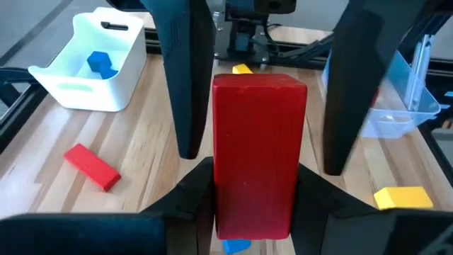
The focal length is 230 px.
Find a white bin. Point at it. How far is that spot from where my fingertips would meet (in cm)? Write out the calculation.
Where the fingertips would meet: pixel (249, 169), depth ≈ 11.0 cm
White bin: pixel (78, 88), depth ≈ 36.6 cm
Forward = object depth - fingertip depth = 36.6 - 11.0 = 25.6 cm
Right of the fingertips ≈ -25.2 cm
Down from the fingertips ≈ -8.6 cm
Total distance = √(forward² + right² + down²) = √(25.6² + (-25.2)² + (-8.6)²) = 36.9 cm
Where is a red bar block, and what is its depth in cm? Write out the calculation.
Location: (258, 100)
Opposite edges: (214, 156), (298, 156)
Size in the image = 298 - 214 = 84 px
True size ≈ 2.8 cm
Depth = focal length × true size / size in the image = 230 × 2.8 / 84 = 7.7 cm
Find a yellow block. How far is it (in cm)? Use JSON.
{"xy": [393, 197], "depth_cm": 32.5}
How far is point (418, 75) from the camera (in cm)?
45.9
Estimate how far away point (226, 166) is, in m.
0.079
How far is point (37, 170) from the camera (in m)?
0.339
